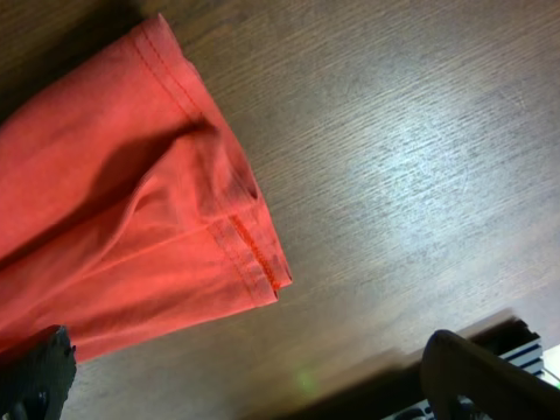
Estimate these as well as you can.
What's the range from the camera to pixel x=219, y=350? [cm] 28.3 cm
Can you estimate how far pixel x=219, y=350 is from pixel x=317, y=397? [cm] 11.2 cm
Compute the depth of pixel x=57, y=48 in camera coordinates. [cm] 16.8 cm
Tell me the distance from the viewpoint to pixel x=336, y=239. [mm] 260 mm
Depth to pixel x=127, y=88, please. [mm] 161 mm
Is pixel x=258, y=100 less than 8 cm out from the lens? no
